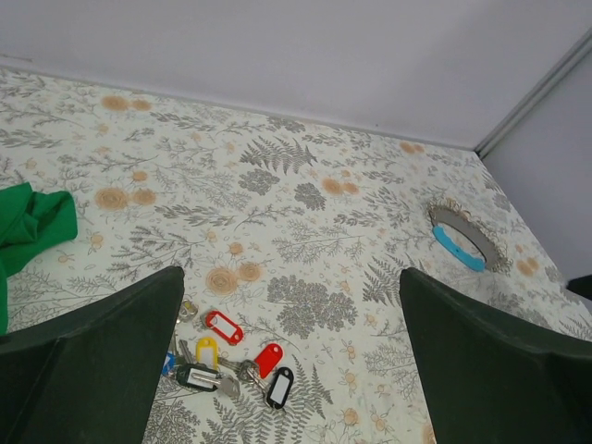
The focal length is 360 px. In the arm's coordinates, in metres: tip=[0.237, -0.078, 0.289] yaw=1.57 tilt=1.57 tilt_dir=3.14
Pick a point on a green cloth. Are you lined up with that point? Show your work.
Green cloth: pixel (38, 221)
Going straight down, the gripper lands at: (192, 418)
Error right in the image ≈ -0.200 m
Error up in the image ≈ 0.173 m
Image right, in the arm's axes = (cos(yaw), sin(yaw)) = (cos(1.57), sin(1.57)) = (0.001, 1.000)
Image up, in the arm's axes = (-sin(yaw), cos(yaw)) = (-1.000, 0.001)
Move = error right × image right + error up × image up = -0.200 × (0.001, 1.000) + 0.173 × (-1.000, 0.001) = (-0.173, -0.200) m
Target = tip + move = (0.237, -0.078) + (-0.173, -0.200) = (0.064, -0.278) m
Length of the move = √((-0.173)² + (-0.200)²) = 0.264 m
Lined up (within 0.02 m)? 0.264 ≥ 0.02, so no
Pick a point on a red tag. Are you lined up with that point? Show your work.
Red tag: pixel (272, 353)
Going straight down, the gripper lands at: (192, 418)
Error right in the image ≈ 0.079 m
Error up in the image ≈ 0.073 m
Image right, in the arm's axes = (cos(yaw), sin(yaw)) = (cos(1.57), sin(1.57)) = (0.001, 1.000)
Image up, in the arm's axes = (-sin(yaw), cos(yaw)) = (-1.000, 0.001)
Move = error right × image right + error up × image up = 0.079 × (0.001, 1.000) + 0.073 × (-1.000, 0.001) = (-0.073, 0.079) m
Target = tip + move = (0.237, -0.078) + (-0.073, 0.079) = (0.164, 0.001) m
Length of the move = √((-0.073)² + 0.079²) = 0.108 m
Lined up (within 0.02 m)? 0.108 ≥ 0.02, so no
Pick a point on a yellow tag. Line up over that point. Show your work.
Yellow tag: pixel (206, 349)
Going straight down, the gripper lands at: (192, 418)
Error right in the image ≈ 0.003 m
Error up in the image ≈ 0.069 m
Image right, in the arm's axes = (cos(yaw), sin(yaw)) = (cos(1.57), sin(1.57)) = (0.001, 1.000)
Image up, in the arm's axes = (-sin(yaw), cos(yaw)) = (-1.000, 0.001)
Move = error right × image right + error up × image up = 0.003 × (0.001, 1.000) + 0.069 × (-1.000, 0.001) = (-0.069, 0.003) m
Target = tip + move = (0.237, -0.078) + (-0.069, 0.003) = (0.168, -0.075) m
Length of the move = √((-0.069)² + 0.003²) = 0.069 m
Lined up already (within 0.02 m)? 0.069 ≥ 0.02, so no
